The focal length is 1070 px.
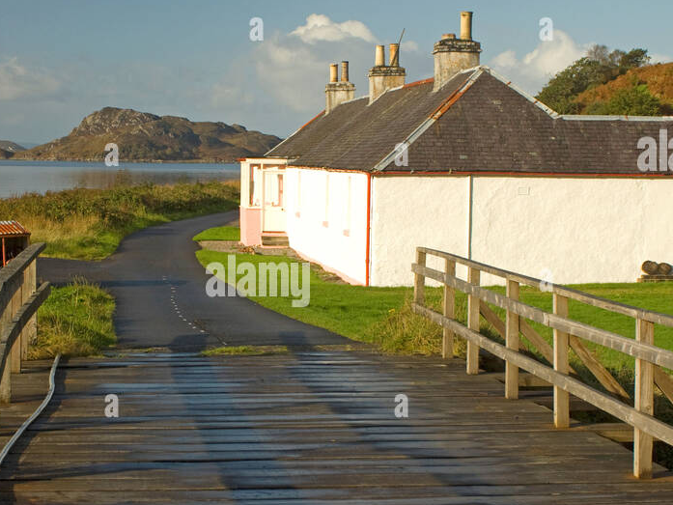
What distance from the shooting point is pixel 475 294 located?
1111cm

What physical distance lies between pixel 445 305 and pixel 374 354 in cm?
116

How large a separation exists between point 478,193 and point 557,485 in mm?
20271

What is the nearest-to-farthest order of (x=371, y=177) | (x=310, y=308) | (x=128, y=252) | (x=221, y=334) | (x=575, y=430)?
(x=575, y=430), (x=221, y=334), (x=310, y=308), (x=371, y=177), (x=128, y=252)

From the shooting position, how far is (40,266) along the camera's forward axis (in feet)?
95.7

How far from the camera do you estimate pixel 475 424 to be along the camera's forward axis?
9087 mm

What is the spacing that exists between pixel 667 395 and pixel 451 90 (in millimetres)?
22339

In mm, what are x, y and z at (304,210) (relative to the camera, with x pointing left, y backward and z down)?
(1065, -35570, -1363)

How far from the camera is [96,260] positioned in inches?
1290

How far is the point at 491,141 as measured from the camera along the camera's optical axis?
27.9 metres

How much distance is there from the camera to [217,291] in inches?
995

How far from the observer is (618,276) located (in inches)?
1114

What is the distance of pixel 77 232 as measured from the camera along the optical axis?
4066cm

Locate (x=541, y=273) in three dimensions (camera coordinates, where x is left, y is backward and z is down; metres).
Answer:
(-5.24, -27.99, 0.56)

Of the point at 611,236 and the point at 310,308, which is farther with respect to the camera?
the point at 611,236

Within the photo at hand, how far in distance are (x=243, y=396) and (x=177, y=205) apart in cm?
5309

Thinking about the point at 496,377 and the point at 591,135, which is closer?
the point at 496,377

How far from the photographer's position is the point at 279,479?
23.5ft

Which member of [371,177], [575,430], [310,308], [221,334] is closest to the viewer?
[575,430]

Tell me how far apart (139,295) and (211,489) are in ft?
55.3

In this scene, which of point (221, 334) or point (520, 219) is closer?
point (221, 334)

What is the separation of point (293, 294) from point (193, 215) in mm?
37750

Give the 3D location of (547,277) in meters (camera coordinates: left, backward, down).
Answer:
(-5.40, -27.95, 0.66)
